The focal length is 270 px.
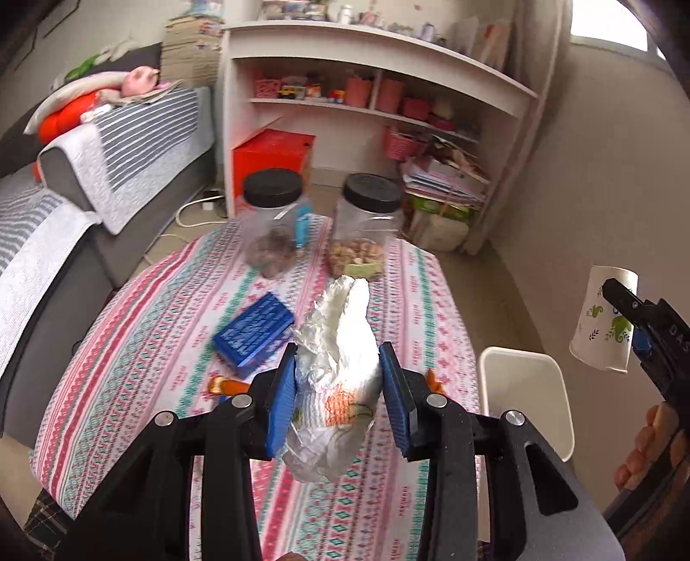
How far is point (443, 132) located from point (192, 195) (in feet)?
3.59

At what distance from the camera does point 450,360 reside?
0.38 m

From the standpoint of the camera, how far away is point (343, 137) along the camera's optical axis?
3.636 ft

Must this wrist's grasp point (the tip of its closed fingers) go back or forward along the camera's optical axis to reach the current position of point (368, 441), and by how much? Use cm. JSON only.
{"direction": "forward", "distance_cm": 15.3}

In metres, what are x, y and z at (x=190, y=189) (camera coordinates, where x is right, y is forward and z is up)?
(-0.640, 0.953, 0.410)

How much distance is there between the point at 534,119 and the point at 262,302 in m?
0.97

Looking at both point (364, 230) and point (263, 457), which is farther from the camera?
point (364, 230)

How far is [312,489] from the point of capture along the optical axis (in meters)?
0.23

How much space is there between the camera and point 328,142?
1129 mm

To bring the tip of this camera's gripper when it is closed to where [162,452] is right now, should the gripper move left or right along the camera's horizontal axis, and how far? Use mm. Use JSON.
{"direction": "left", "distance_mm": 47}

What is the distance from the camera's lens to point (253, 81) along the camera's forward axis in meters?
0.77

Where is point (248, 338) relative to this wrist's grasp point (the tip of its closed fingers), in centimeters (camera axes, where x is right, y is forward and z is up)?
(-11.4, 18.4, -3.2)

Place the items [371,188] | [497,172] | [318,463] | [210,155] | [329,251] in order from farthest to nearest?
[210,155] > [497,172] > [329,251] > [371,188] > [318,463]

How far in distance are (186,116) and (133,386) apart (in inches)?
36.47

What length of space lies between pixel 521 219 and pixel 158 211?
4.419ft

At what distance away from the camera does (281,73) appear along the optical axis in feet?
2.69

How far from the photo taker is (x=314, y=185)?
1.28 m

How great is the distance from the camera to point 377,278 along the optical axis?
18.78 inches

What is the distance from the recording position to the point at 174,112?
637 mm

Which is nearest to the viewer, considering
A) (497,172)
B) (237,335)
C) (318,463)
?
(318,463)

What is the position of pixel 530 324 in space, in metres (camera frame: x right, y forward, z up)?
(0.643, 0.719, -0.134)

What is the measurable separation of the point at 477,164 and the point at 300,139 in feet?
2.37

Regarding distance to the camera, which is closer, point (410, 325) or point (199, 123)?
point (410, 325)

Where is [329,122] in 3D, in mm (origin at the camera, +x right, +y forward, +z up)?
(-48, 1053, 744)

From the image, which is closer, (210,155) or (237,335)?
(237,335)

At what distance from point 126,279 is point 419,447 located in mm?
924

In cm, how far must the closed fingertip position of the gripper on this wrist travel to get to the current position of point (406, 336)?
29.0
